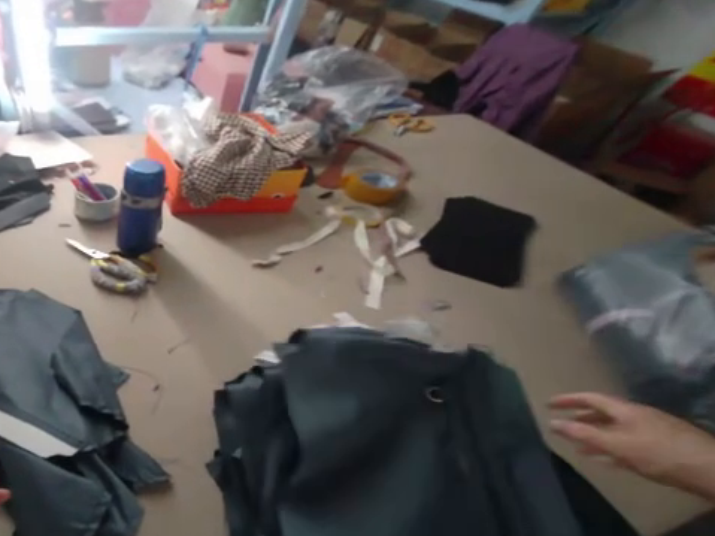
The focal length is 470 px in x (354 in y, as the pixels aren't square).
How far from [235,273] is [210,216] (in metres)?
0.189

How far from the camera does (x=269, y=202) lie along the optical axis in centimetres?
96.2

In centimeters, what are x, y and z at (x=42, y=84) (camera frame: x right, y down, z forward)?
(-62.2, -52.5, 87.9)

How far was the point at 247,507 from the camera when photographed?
40.8 cm

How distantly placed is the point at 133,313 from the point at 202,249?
0.232m

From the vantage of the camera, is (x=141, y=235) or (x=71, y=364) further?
(x=141, y=235)

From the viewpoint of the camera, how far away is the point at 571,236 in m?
1.318

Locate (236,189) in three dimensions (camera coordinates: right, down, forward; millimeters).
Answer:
(-203, -188, 848)

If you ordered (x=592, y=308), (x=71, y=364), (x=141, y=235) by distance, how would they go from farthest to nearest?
(x=592, y=308) > (x=141, y=235) > (x=71, y=364)

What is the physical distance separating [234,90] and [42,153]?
625mm

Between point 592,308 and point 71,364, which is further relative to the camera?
point 592,308

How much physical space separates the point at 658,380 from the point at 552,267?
0.385 m

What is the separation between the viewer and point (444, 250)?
1077 millimetres

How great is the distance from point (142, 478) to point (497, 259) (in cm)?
87.6

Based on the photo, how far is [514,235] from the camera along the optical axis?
1.234m

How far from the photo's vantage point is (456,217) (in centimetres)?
123.5

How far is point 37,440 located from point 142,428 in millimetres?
138

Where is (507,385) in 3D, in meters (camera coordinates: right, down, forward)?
(0.140, 0.162, 0.565)

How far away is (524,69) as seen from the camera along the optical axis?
2.214 metres

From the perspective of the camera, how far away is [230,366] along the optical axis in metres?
0.632

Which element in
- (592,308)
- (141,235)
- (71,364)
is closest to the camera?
(71,364)

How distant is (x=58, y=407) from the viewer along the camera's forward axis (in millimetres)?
424
